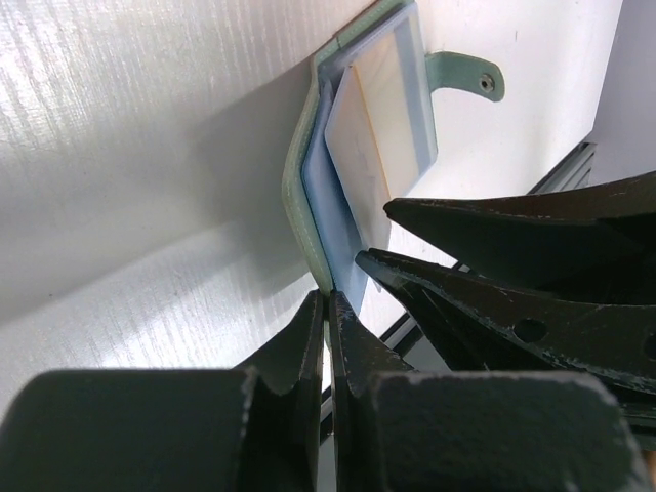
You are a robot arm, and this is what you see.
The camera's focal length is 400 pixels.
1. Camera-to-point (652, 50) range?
0.558m
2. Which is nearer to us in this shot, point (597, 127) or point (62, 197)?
point (62, 197)
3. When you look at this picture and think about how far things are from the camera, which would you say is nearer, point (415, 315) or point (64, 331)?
point (64, 331)
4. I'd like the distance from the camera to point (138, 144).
0.118m
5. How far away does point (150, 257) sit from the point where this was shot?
0.132m
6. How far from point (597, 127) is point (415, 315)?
0.685m
